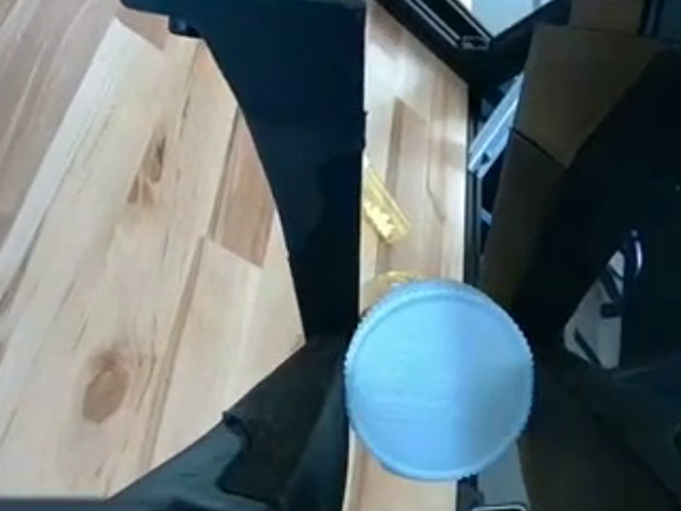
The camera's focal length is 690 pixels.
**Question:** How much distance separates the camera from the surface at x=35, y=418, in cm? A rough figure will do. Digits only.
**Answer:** 30

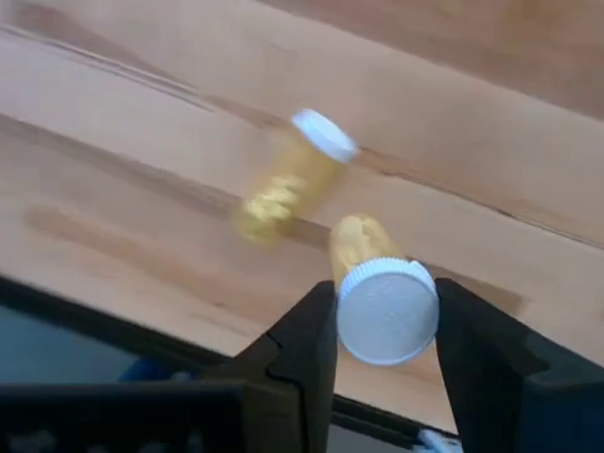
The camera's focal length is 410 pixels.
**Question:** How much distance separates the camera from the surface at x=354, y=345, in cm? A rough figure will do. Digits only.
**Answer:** 10

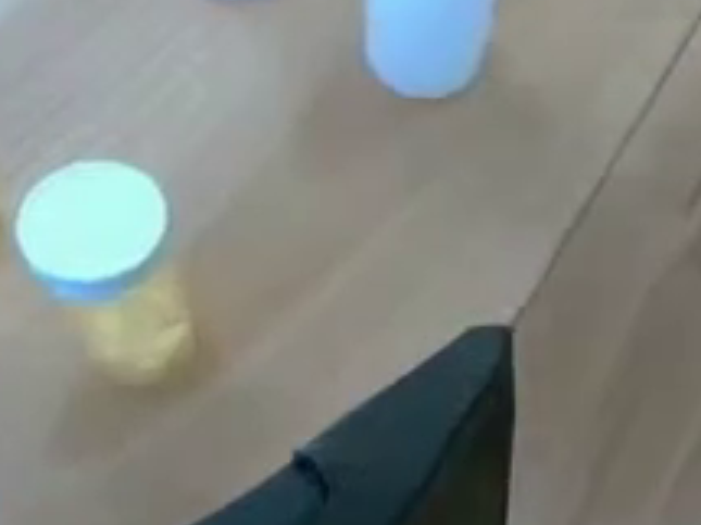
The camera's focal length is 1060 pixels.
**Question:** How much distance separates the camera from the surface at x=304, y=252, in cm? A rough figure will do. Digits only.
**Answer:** 28

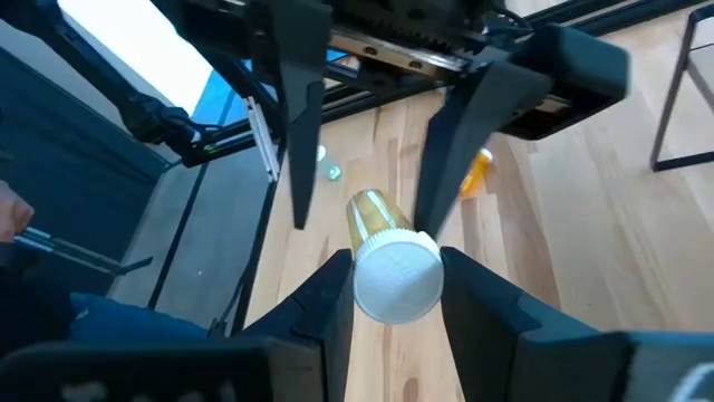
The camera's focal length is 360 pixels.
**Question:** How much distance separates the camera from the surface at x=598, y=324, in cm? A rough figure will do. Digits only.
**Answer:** 33

